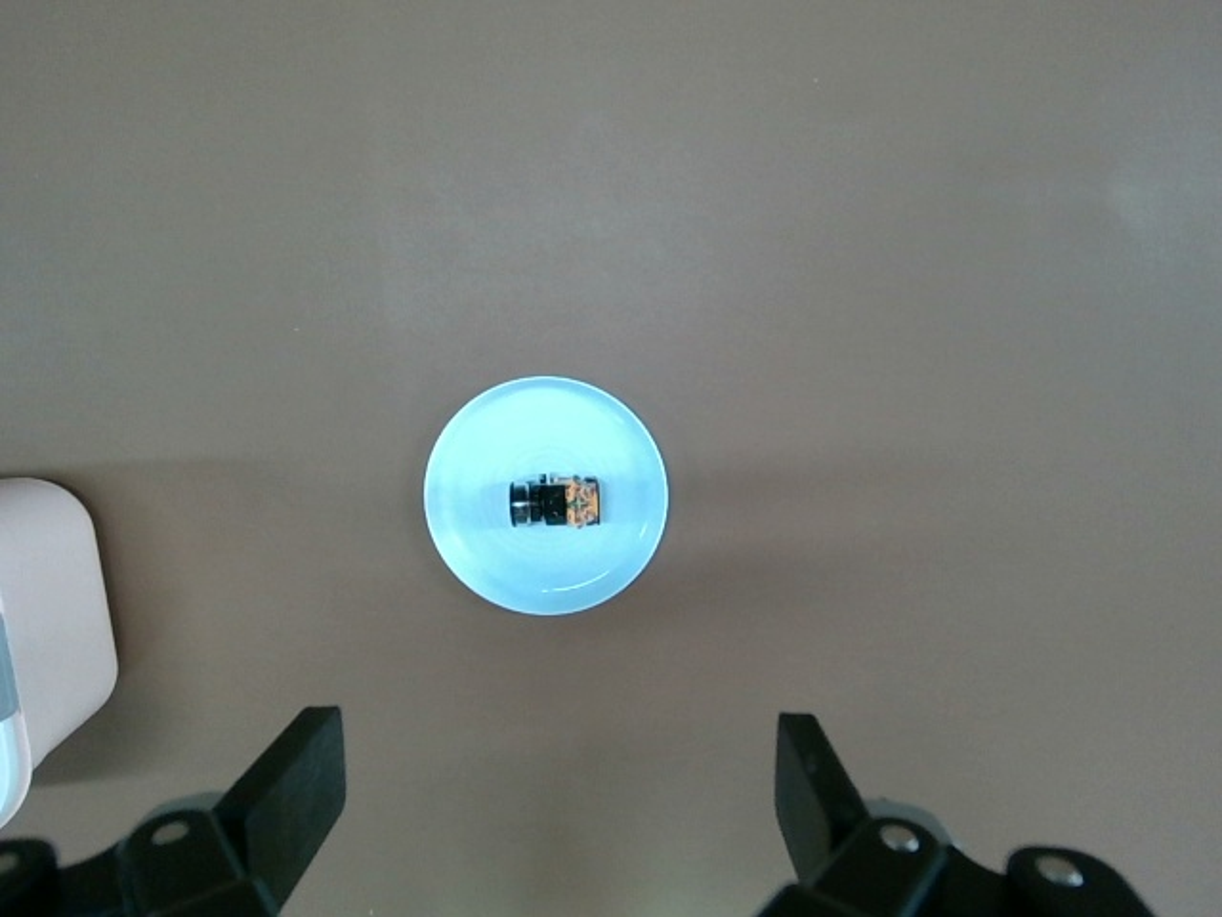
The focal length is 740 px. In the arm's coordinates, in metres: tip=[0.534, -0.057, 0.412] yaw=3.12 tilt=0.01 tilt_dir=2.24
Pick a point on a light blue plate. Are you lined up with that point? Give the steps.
Light blue plate: at (545, 425)
Going straight down, the gripper lands at: (592, 471)
Offset right in the image: about -0.035 m
Offset up in the image: about 0.036 m
Image right, in the arm's axes = (cos(yaw), sin(yaw)) = (cos(3.12), sin(3.12)) = (-1.000, 0.022)
Image up, in the arm's axes = (-sin(yaw), cos(yaw)) = (-0.022, -1.000)
Move = offset right * image right + offset up * image up = -0.035 * (-1.000, 0.022) + 0.036 * (-0.022, -1.000) = (0.034, -0.037) m
Target = tip + move = (0.534, -0.057) + (0.034, -0.037) = (0.568, -0.094) m
Distance to move = sqrt(0.034^2 + (-0.037)^2) = 0.050 m
Lined up (within 0.02 m)? 0.050 >= 0.02, so no
